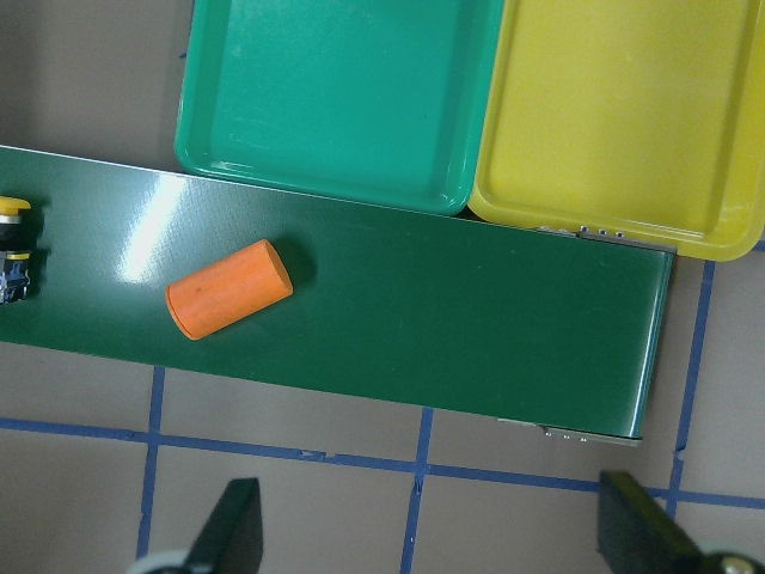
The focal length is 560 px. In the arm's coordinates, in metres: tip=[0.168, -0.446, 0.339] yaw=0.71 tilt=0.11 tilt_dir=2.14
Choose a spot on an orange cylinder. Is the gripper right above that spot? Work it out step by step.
Orange cylinder: pixel (245, 281)
Going straight down, the gripper lands at: (396, 361)
Offset right in the image ≈ -0.109 m
Offset up in the image ≈ 0.065 m
Image right, in the arm's axes = (cos(yaw), sin(yaw)) = (cos(0.71), sin(0.71)) = (0.758, 0.652)
Image up, in the arm's axes = (-sin(yaw), cos(yaw)) = (-0.652, 0.758)
Move = offset right * image right + offset up * image up = -0.109 * (0.758, 0.652) + 0.065 * (-0.652, 0.758) = (-0.125, -0.022) m
Goal = tip + move = (0.168, -0.446) + (-0.125, -0.022) = (0.043, -0.468) m
Distance to move = sqrt((-0.125)^2 + (-0.022)^2) = 0.127 m
Lined up (within 0.02 m)? 0.127 >= 0.02, so no
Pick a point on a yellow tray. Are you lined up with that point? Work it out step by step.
Yellow tray: pixel (625, 124)
Going straight down, the gripper lands at: (396, 361)
Offset right in the image ≈ 0.209 m
Offset up in the image ≈ 0.197 m
Image right, in the arm's axes = (cos(yaw), sin(yaw)) = (cos(0.71), sin(0.71)) = (0.758, 0.652)
Image up, in the arm's axes = (-sin(yaw), cos(yaw)) = (-0.652, 0.758)
Move = offset right * image right + offset up * image up = 0.209 * (0.758, 0.652) + 0.197 * (-0.652, 0.758) = (0.030, 0.286) m
Goal = tip + move = (0.168, -0.446) + (0.030, 0.286) = (0.198, -0.160) m
Distance to move = sqrt(0.030^2 + 0.286^2) = 0.288 m
Lined up (within 0.02 m)? 0.288 >= 0.02, so no
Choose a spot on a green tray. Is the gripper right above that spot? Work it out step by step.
Green tray: pixel (352, 101)
Going straight down, the gripper lands at: (396, 361)
Offset right in the image ≈ -0.033 m
Offset up in the image ≈ 0.221 m
Image right, in the arm's axes = (cos(yaw), sin(yaw)) = (cos(0.71), sin(0.71)) = (0.758, 0.652)
Image up, in the arm's axes = (-sin(yaw), cos(yaw)) = (-0.652, 0.758)
Move = offset right * image right + offset up * image up = -0.033 * (0.758, 0.652) + 0.221 * (-0.652, 0.758) = (-0.169, 0.146) m
Goal = tip + move = (0.168, -0.446) + (-0.169, 0.146) = (-0.001, -0.300) m
Distance to move = sqrt((-0.169)^2 + 0.146^2) = 0.223 m
Lined up (within 0.02 m)? 0.223 >= 0.02, so no
